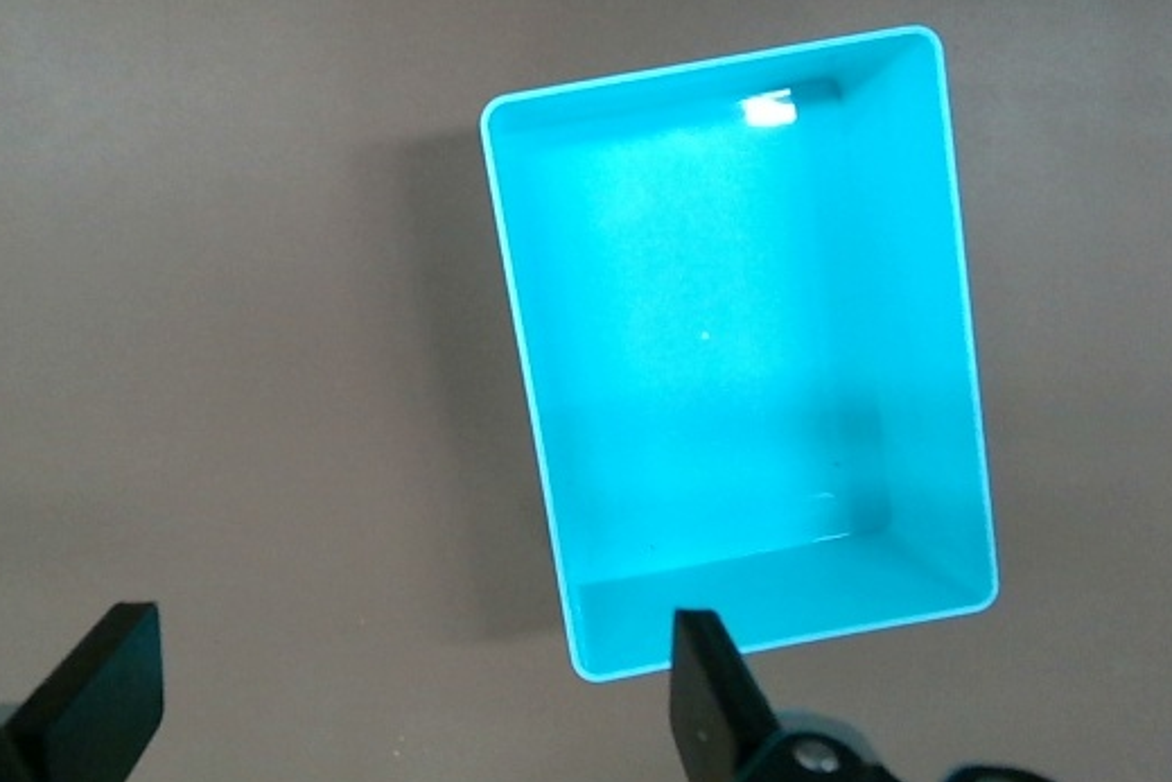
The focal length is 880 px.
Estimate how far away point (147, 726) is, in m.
0.146
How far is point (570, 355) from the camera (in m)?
0.557
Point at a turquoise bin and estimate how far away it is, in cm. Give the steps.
Pixel: (730, 229)
Edge pixels: (528, 392), (969, 317)
Size in pixels = √((969 - 528)² + (392 - 317)²) = 447 px
Real size ≈ 25.3 cm
Distance = focal length · real size / size in pixels = 880 · 25.3 / 447 = 49.8 cm
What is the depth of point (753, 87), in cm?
52.1
